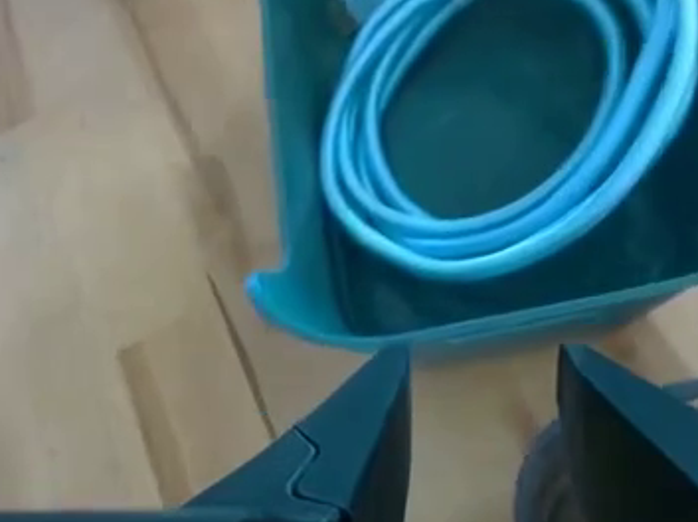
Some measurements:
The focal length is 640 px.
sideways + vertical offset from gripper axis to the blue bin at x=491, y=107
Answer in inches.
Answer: right: 0.4 / up: 1.0
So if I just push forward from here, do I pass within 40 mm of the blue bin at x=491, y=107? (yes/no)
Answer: Yes
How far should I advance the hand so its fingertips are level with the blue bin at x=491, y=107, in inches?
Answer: 6.9
